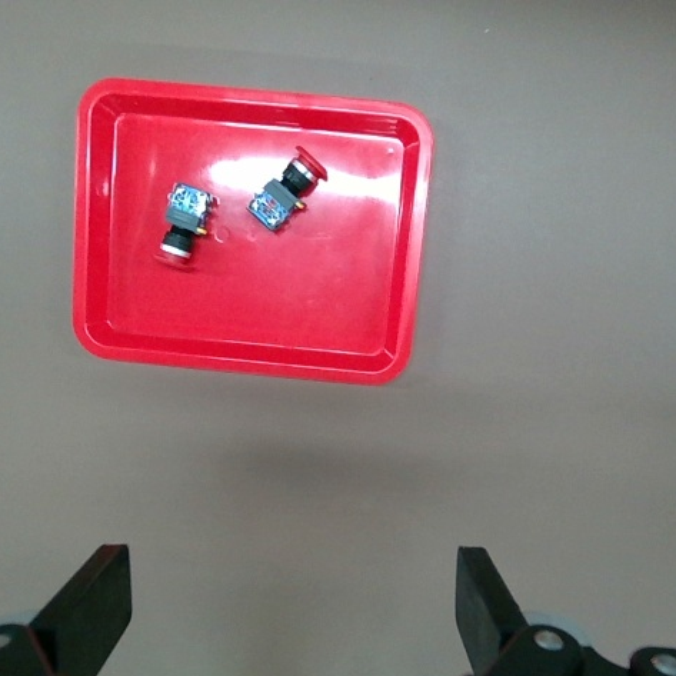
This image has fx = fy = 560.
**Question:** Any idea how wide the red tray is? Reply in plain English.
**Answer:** That'd be about 33.2 cm.

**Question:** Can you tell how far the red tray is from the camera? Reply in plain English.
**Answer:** The depth is 55.8 cm.

